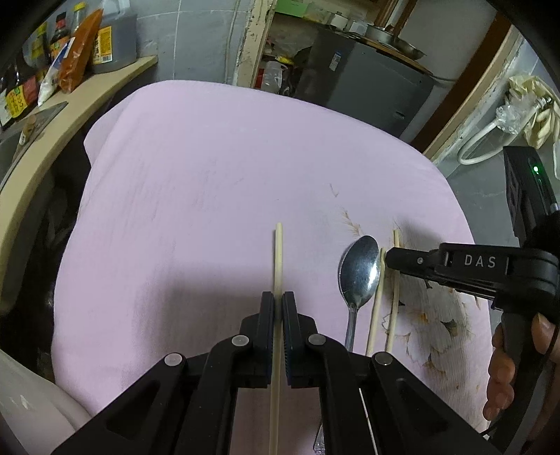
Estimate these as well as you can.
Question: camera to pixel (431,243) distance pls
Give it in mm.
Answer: 209

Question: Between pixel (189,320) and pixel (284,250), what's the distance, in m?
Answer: 0.081

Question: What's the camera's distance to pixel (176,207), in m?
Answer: 0.139

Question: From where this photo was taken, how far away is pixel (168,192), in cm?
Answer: 13.9

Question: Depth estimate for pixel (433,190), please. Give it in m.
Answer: 0.256

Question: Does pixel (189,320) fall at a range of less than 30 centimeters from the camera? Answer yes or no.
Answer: yes

